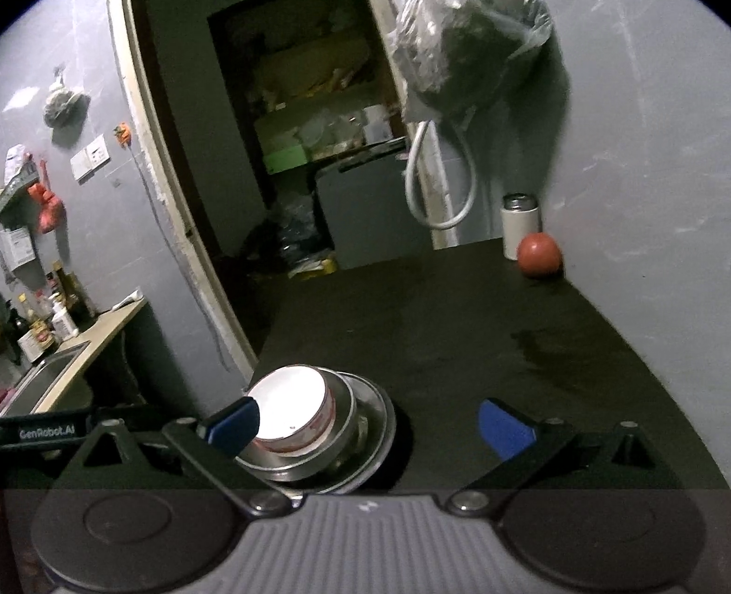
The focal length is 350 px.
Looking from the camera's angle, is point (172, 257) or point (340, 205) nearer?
point (172, 257)

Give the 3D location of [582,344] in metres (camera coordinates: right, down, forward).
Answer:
(0.260, 0.053, 0.351)

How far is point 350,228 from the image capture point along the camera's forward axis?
1.309 metres

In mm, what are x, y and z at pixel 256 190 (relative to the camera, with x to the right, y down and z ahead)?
(-702, -689, 2073)

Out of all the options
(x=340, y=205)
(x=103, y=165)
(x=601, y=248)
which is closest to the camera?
(x=601, y=248)

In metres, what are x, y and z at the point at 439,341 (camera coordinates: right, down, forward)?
(0.095, 0.057, 0.434)

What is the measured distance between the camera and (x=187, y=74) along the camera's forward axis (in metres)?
1.465

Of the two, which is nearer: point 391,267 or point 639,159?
point 639,159

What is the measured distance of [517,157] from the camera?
558 mm

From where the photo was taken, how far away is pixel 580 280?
43.8 centimetres

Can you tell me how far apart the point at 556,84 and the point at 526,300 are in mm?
310

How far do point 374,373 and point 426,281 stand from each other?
229mm

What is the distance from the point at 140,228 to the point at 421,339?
0.944m

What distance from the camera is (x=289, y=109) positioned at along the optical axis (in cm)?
188.2

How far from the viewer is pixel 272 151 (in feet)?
6.541

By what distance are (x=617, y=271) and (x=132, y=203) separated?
3.875ft

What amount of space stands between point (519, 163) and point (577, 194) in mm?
204

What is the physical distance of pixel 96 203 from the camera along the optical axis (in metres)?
0.850

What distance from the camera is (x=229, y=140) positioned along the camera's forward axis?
6.102ft

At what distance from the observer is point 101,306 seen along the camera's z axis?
1018 mm

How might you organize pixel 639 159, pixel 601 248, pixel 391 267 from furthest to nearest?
pixel 391 267 → pixel 601 248 → pixel 639 159

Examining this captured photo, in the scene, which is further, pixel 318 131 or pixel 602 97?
pixel 318 131

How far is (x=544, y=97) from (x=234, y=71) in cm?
207.7
